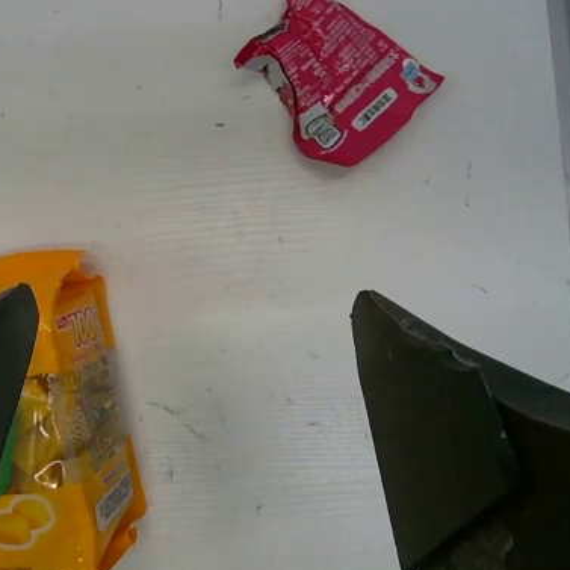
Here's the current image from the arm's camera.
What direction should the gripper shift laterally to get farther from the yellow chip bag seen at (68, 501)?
Right.

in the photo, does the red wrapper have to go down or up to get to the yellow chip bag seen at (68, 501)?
Down.

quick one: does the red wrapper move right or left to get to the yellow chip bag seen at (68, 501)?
Left.

